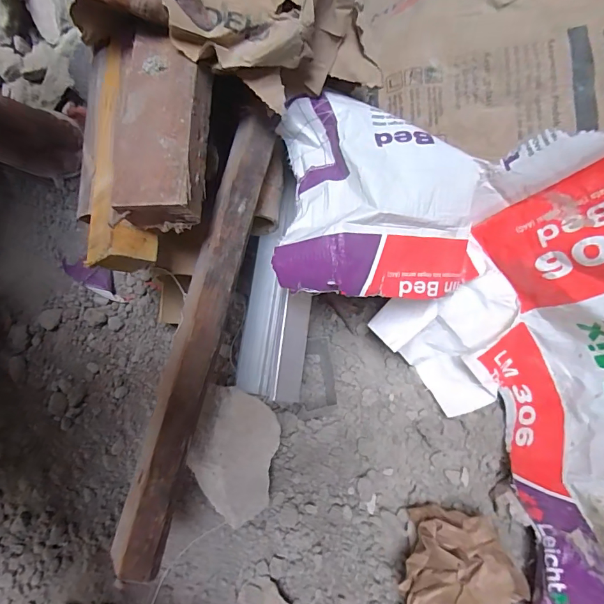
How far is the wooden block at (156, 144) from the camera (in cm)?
30.6
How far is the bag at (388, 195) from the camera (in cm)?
34.6
